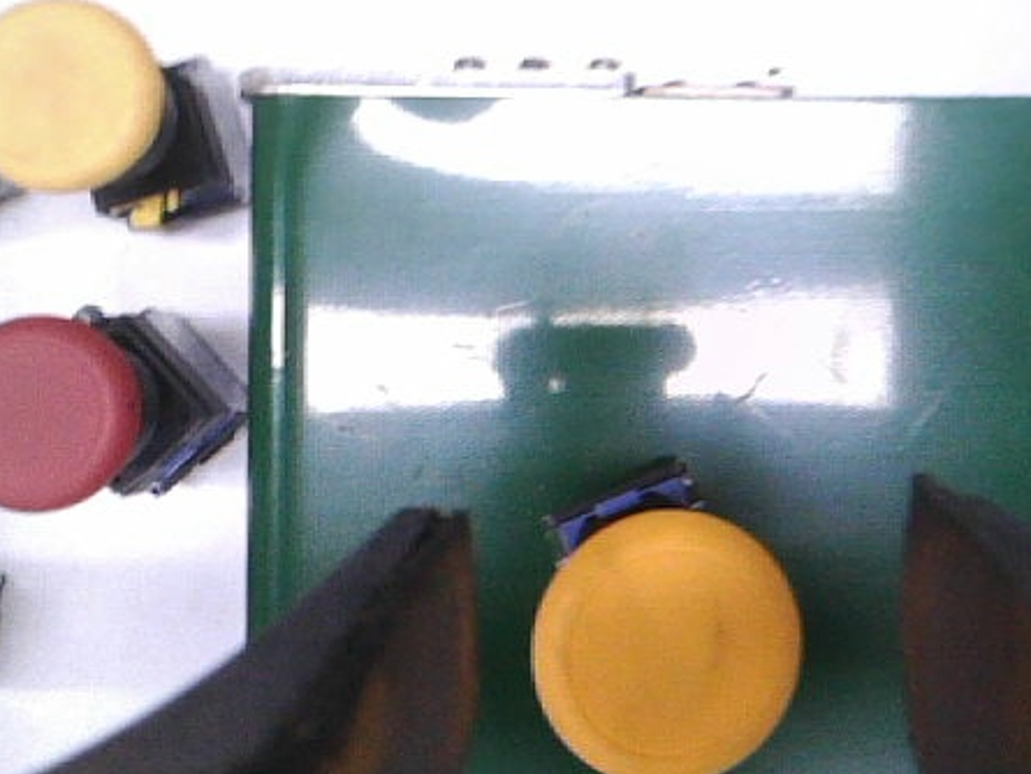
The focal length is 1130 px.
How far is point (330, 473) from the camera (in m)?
0.229
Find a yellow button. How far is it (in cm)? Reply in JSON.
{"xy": [668, 633], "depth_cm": 18.2}
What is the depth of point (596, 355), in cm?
23.2
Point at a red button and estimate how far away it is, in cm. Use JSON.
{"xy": [40, 399], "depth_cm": 22.1}
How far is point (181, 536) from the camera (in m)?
0.295
